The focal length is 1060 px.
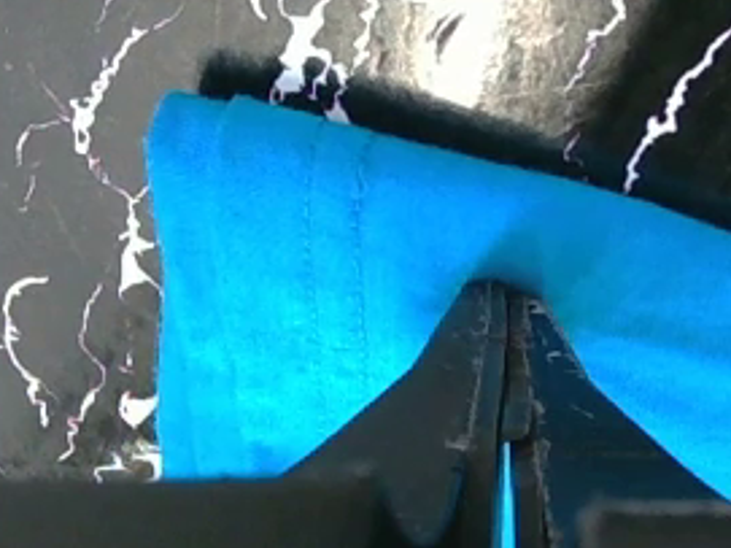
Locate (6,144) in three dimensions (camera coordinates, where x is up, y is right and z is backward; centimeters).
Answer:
(2.1, -5.5, -17.2)

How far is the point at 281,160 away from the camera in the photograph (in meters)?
0.142

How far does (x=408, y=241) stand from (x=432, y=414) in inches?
1.82

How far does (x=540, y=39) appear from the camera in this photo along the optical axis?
0.125 meters

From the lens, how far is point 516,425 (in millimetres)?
97

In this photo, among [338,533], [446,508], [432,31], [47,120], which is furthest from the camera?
[47,120]

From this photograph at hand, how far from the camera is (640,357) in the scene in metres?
0.140

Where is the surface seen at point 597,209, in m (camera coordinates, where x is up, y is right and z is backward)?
(0.008, 0.029, -0.131)

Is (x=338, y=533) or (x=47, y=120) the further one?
(x=47, y=120)

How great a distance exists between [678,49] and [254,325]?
7.5 centimetres

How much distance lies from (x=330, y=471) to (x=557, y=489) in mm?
18

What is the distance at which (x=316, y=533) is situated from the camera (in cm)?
3.4

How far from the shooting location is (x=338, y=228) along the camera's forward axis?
0.473 feet

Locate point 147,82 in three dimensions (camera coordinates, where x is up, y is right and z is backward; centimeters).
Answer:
(2.7, -3.1, -15.4)

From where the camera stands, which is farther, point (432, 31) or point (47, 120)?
point (47, 120)

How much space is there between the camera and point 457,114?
5.36 inches

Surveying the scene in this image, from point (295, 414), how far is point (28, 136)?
59 millimetres

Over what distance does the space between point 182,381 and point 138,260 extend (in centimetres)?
2.1

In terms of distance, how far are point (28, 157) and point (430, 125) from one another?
0.228ft

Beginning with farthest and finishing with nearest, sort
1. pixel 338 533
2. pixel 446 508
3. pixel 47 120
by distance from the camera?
pixel 47 120
pixel 446 508
pixel 338 533

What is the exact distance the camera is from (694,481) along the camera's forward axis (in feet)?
0.268

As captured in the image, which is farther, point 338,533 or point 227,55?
point 227,55

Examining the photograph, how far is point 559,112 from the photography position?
13.0 centimetres
